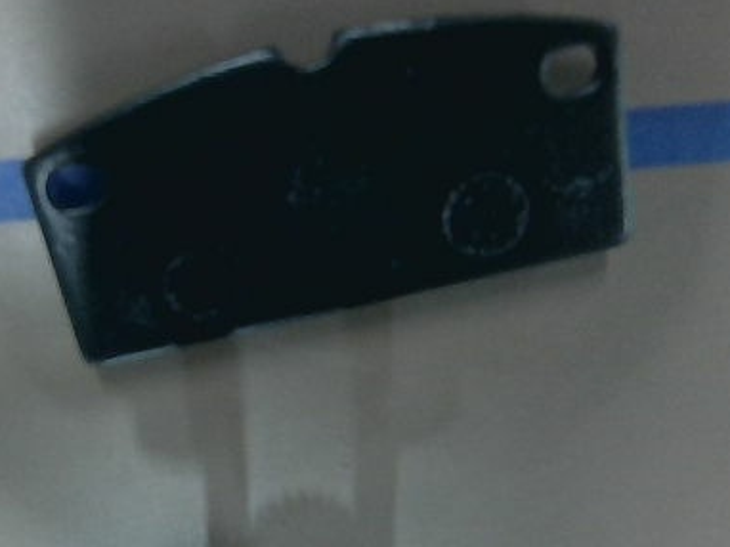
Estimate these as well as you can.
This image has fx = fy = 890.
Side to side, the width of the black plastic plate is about 36 mm.
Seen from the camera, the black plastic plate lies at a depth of 132 mm.
